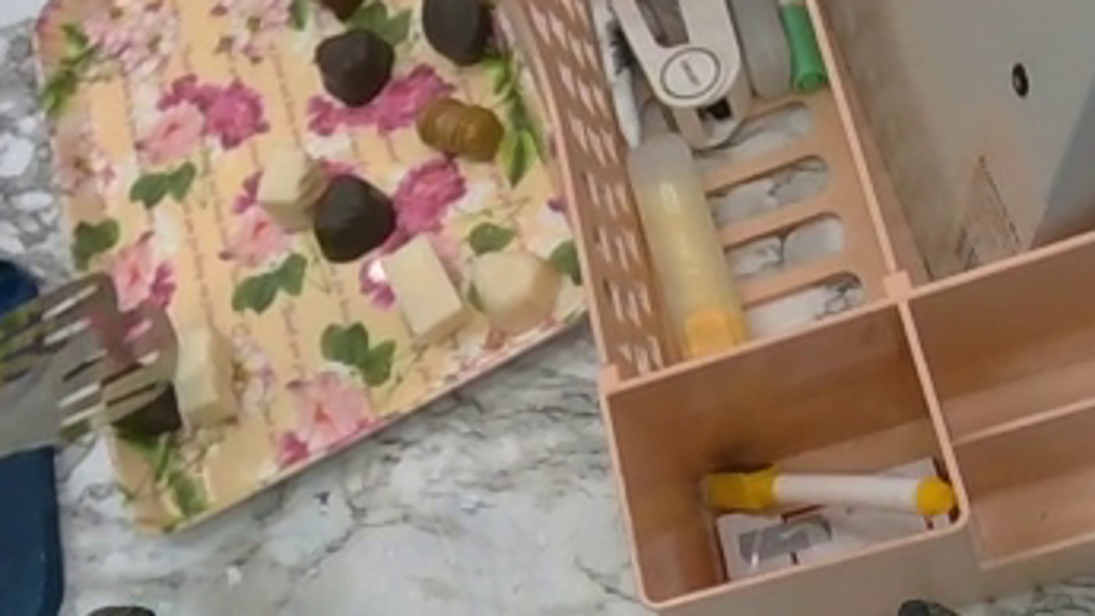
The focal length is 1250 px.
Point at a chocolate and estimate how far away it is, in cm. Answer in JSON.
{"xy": [353, 217], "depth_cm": 47.9}
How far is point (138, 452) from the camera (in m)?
0.500
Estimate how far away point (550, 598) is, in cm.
42.4
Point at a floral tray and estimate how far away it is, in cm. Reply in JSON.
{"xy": [176, 52], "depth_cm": 56.7}
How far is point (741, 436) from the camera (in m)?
0.379
